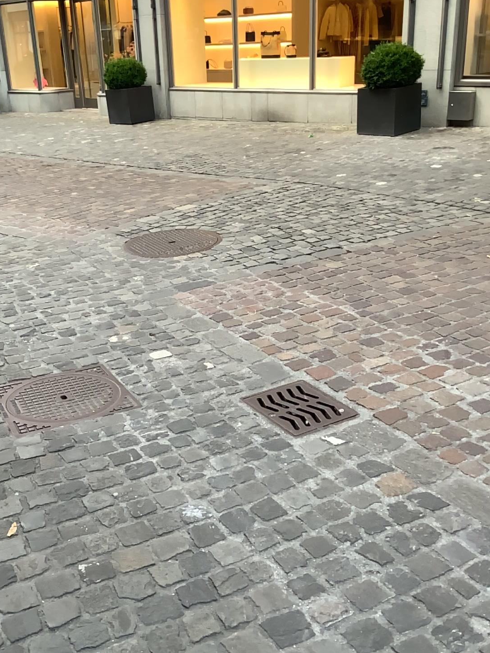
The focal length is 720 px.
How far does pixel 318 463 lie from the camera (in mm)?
2425

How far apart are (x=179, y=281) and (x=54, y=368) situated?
137cm

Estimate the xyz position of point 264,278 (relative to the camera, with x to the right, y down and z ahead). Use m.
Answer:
(0.11, -0.30, 4.41)

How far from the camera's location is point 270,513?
216 centimetres

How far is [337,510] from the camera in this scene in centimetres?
217

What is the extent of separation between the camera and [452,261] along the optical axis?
446cm

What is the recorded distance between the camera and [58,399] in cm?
291

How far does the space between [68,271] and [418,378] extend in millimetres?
2607

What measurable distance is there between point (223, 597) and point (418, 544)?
0.57m

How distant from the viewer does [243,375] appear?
10.2 feet

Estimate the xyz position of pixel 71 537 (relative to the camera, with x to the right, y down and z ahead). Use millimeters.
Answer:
(-508, 618, 2065)

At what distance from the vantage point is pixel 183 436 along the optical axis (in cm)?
263

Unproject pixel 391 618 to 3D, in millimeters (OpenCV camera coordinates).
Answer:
(357, 709, 1735)

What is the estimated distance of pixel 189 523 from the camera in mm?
2125

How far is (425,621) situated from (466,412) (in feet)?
3.63

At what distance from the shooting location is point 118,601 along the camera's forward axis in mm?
1813

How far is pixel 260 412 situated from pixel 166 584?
1018 millimetres

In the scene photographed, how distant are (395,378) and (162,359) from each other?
1.06 m
